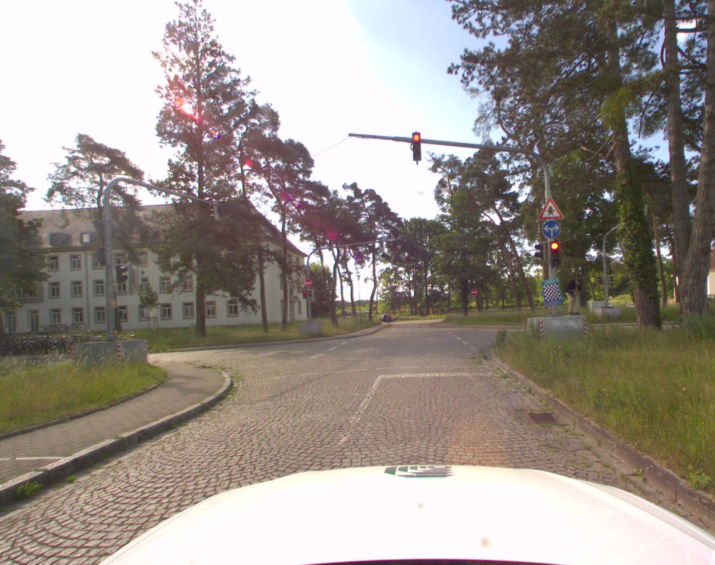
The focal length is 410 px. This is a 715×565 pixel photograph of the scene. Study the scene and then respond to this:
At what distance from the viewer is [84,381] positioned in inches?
351

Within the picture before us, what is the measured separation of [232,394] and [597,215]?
133ft

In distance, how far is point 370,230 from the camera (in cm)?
3476

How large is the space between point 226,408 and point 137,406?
1488 millimetres

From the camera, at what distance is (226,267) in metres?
29.2

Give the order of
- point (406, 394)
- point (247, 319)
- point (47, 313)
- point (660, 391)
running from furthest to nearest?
point (47, 313), point (247, 319), point (406, 394), point (660, 391)

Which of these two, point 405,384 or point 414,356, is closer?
point 405,384

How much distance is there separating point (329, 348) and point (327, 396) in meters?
11.8

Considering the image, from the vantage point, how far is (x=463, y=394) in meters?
7.14

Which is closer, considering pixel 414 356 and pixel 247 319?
pixel 414 356

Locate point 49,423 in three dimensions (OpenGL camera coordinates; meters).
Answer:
(-4.55, -2.11, -6.75)

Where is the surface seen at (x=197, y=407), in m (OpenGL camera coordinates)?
(-2.84, -2.25, -7.81)

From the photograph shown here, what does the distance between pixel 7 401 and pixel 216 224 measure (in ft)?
73.0

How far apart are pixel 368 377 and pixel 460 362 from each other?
326 cm

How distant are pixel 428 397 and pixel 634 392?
3.26 metres

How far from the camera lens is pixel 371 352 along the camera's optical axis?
16.2m

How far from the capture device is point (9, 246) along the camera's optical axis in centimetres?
2975

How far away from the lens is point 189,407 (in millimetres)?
7664

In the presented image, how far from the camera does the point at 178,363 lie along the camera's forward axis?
16855 mm

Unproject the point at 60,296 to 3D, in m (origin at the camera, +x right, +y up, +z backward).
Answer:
(-38.42, -2.02, -60.08)

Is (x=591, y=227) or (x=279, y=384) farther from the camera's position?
(x=591, y=227)

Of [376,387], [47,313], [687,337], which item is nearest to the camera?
[376,387]

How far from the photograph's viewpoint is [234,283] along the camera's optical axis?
86.0 ft
